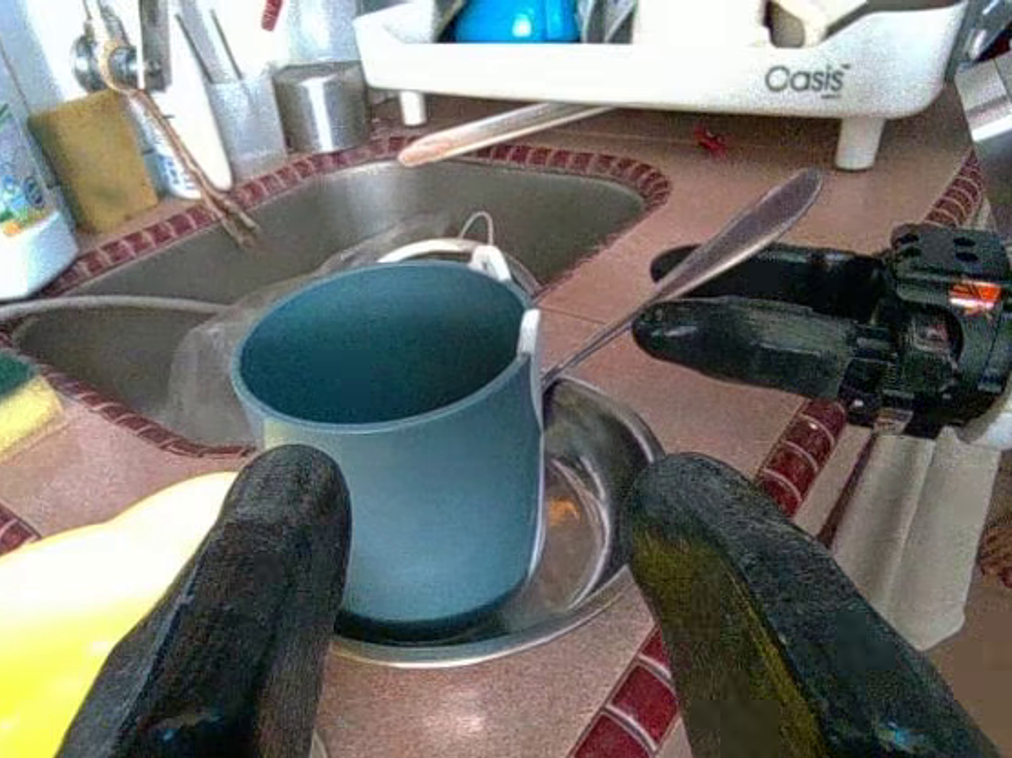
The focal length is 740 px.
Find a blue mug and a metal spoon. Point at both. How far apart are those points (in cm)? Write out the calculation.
Blue mug: pixel (398, 368), depth ≈ 24.2 cm
Metal spoon: pixel (775, 214), depth ≈ 22.9 cm
Offset in the image plane ≈ 12.7 cm
Depth offset = 24.2 − 22.9 = 1.3 cm
Total distance = √(offset in the image plane² + depth offset²) = √(12.7² + 1.3²) = 12.8 cm
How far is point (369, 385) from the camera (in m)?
0.243
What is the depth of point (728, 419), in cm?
29.2
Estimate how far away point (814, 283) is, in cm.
26.1
